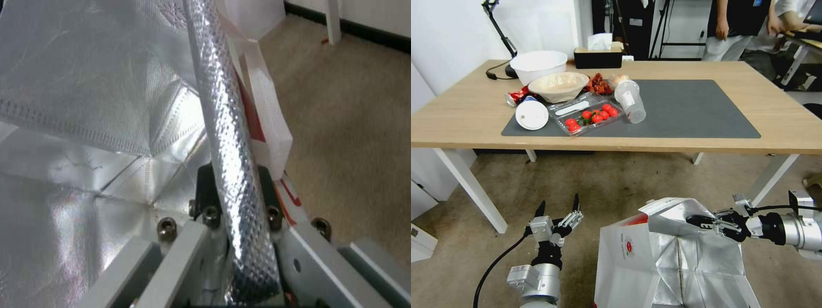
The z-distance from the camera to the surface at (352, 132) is 78.8 centimetres.
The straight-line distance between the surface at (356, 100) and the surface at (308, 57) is 33.8 centimetres.
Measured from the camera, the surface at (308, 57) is 110.8 centimetres away.
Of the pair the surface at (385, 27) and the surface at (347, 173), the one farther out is the surface at (385, 27).
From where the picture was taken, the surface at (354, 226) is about 62.9 centimetres away.
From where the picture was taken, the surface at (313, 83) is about 100.8 centimetres away.
